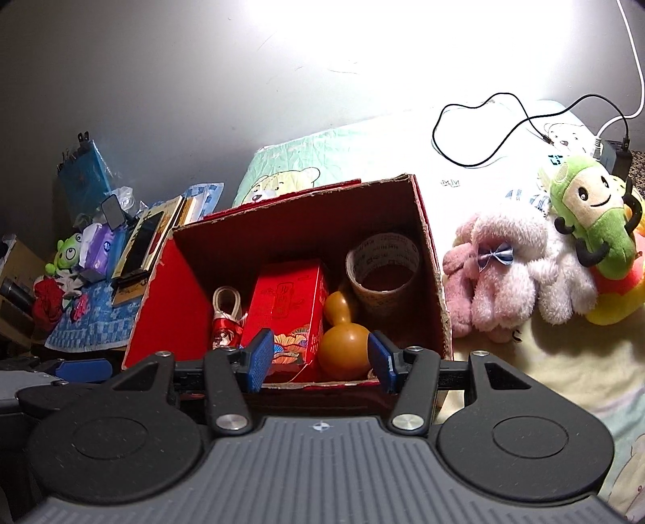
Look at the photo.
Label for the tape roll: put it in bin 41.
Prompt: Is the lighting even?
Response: No, the upper part of the wall is much brighter than the left side.

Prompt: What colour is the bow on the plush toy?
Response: The bow is blue.

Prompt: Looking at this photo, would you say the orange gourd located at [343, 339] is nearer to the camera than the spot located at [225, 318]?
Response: yes

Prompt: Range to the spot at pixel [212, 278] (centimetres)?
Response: 35.4 cm

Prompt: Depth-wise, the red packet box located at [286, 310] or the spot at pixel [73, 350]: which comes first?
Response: the red packet box located at [286, 310]

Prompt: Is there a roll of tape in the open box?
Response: Yes, there is.

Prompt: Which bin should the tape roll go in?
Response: Bin 41.

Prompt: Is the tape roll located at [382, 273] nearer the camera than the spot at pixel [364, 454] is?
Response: no

